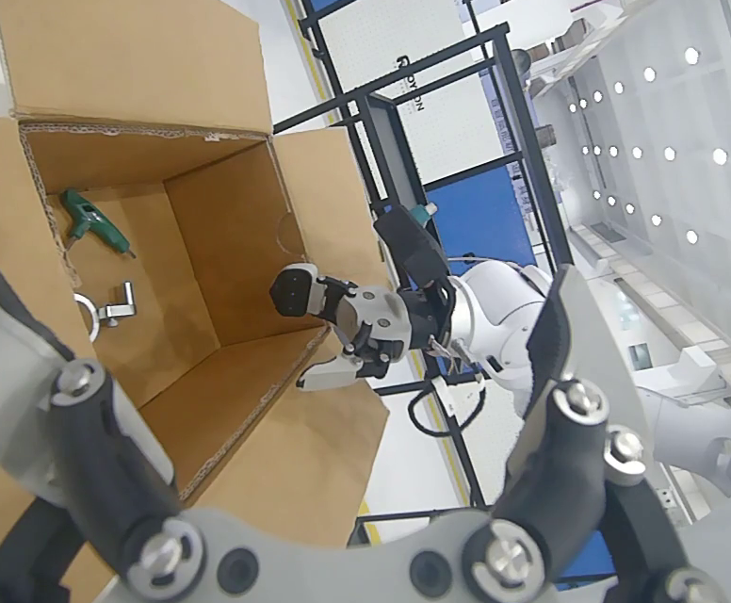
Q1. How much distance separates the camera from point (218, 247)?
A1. 521 mm

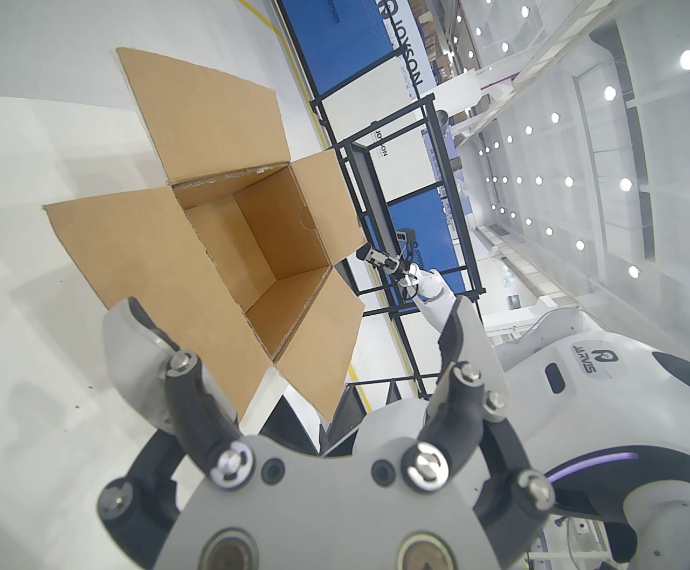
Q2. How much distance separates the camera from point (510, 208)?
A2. 5551 mm

